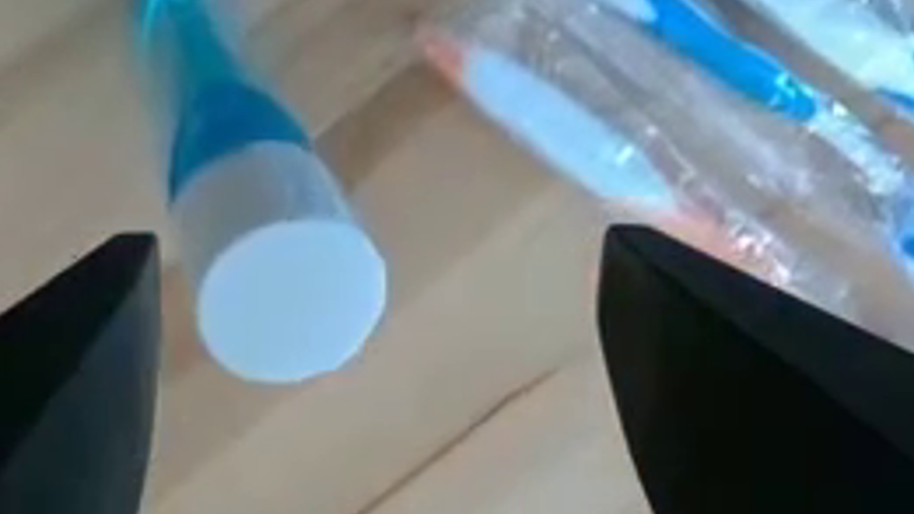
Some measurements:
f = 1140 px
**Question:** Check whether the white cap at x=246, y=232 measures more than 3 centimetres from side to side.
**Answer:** No

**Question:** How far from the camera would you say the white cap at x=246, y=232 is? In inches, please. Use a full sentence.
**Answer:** The depth of the white cap at x=246, y=232 is 4.8 inches.

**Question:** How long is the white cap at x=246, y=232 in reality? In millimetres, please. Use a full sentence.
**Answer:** Tip to tip, the white cap at x=246, y=232 measures about 27 millimetres.

